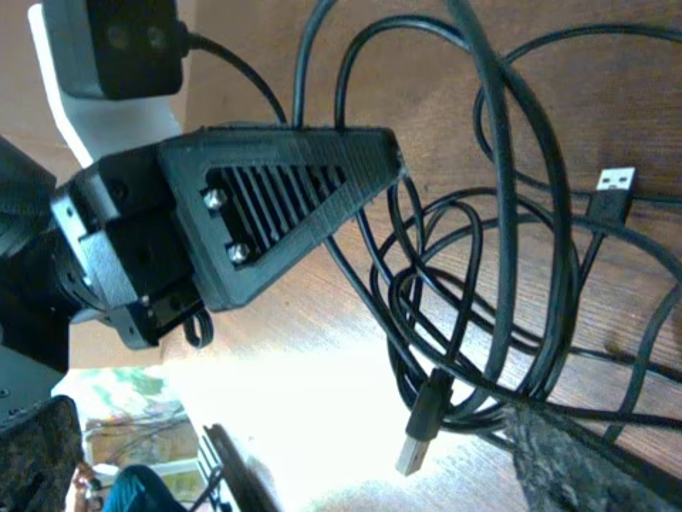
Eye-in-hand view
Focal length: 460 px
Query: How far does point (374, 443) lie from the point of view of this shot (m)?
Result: 0.333
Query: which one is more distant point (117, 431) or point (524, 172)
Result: point (117, 431)
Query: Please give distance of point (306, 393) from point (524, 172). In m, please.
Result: 0.272
